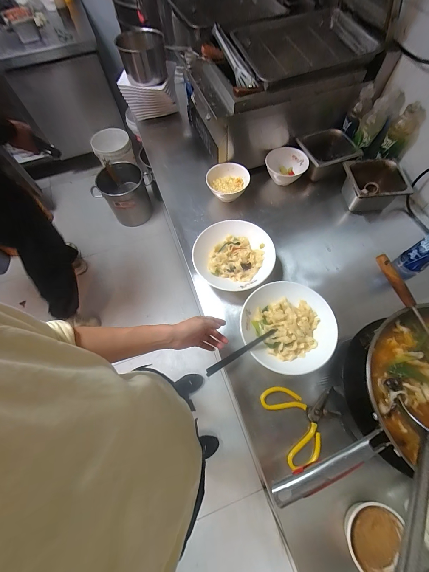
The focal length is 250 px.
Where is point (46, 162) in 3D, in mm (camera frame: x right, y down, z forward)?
(-1432, -1053, 2111)

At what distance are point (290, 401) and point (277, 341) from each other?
144mm

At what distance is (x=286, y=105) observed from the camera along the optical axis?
78.9 cm

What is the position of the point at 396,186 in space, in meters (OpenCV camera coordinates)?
(0.625, -0.340, 0.834)

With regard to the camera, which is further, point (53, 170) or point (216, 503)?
point (53, 170)

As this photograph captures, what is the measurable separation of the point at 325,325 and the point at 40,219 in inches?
47.54

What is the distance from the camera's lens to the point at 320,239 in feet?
2.631

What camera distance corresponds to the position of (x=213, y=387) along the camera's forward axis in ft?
4.331

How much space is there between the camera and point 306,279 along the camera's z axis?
0.747 m

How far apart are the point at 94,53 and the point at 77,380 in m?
2.247

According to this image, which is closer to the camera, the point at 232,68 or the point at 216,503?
the point at 232,68

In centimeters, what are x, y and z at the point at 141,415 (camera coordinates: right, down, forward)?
(-9.4, 16.7, 31.6)

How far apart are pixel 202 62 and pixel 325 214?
2.181 feet

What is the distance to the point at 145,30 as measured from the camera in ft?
3.440

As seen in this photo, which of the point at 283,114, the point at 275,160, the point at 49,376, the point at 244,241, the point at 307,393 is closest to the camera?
the point at 49,376

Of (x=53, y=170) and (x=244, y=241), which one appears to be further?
(x=53, y=170)

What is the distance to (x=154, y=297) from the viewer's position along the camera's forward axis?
5.358 ft

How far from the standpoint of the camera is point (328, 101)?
83.8cm

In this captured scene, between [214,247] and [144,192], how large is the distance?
130.6cm

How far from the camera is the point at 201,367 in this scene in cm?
138.0

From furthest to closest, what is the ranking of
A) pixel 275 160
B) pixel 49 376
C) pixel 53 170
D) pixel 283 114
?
pixel 53 170
pixel 275 160
pixel 283 114
pixel 49 376

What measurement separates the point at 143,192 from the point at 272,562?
7.039ft

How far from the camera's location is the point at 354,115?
2.781 ft
